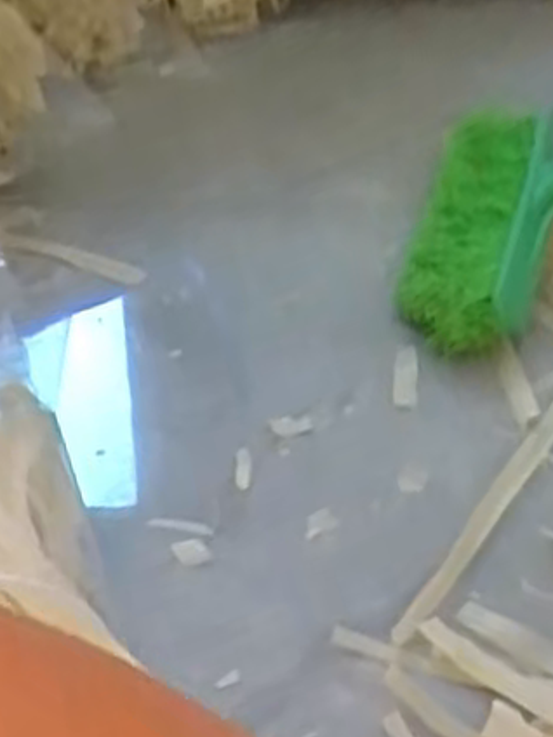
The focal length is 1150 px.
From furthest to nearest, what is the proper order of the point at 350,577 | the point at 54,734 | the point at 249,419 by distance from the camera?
the point at 249,419 > the point at 350,577 > the point at 54,734

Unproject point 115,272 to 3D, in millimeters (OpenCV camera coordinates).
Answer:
(-121, -70, 902)

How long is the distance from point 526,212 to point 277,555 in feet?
1.185

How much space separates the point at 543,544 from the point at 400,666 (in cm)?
13.4

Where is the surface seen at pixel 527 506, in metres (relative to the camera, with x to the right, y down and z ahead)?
(0.159, 0.088, 0.720)

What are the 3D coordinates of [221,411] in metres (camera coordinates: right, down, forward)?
(-0.037, 0.030, 0.788)

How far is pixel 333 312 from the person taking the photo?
87.5 cm

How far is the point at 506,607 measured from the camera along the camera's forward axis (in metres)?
0.653

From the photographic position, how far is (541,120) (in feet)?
3.176

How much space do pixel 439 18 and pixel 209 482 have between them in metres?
0.744

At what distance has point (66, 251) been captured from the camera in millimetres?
904

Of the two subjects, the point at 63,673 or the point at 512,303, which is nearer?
the point at 63,673

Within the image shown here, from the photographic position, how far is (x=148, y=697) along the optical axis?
10.86 inches

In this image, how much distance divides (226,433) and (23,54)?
41.0 centimetres

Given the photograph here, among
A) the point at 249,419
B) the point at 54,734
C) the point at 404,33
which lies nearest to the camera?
the point at 54,734

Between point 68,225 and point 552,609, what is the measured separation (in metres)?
0.500

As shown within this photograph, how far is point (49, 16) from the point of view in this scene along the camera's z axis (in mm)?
1060

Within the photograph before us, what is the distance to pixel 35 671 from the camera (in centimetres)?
25.3

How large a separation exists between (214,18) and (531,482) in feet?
2.147

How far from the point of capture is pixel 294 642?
633 millimetres

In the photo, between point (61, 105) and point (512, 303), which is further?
point (61, 105)

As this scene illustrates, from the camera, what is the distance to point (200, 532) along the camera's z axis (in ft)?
2.293

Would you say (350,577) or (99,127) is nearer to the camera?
(350,577)
